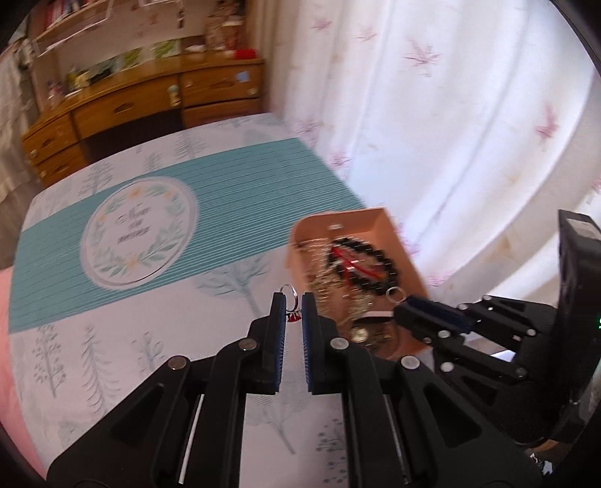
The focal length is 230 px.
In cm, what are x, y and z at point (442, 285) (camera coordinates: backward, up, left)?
(-30.7, -8.0, -23.6)

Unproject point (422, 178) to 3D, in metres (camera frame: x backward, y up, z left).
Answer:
(-0.376, 0.107, -0.239)

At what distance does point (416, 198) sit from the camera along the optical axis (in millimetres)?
410

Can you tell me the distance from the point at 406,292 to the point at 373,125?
305 mm

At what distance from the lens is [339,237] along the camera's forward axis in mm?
298

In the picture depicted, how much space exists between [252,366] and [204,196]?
11.75 inches

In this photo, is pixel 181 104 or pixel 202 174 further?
pixel 181 104

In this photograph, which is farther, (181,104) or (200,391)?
(181,104)

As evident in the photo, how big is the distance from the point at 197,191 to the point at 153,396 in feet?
1.06

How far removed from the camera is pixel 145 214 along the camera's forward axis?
0.29m

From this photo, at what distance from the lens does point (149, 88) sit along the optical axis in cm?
62.3

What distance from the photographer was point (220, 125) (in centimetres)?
45.8

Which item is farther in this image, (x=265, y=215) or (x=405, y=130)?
(x=405, y=130)

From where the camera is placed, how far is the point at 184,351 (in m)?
0.20

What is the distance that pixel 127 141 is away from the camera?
0.74 m

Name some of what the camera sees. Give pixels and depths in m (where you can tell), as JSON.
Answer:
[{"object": "red charm", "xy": [290, 296]}, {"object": "bedspread", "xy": [233, 195], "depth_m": 0.331}, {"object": "flowered white curtain", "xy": [450, 112], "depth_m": 0.265}, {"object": "tan open box", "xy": [379, 222], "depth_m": 0.293}, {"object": "black bead bracelet", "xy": [379, 258]}]

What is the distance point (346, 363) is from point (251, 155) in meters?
0.39

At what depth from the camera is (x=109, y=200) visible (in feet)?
0.98
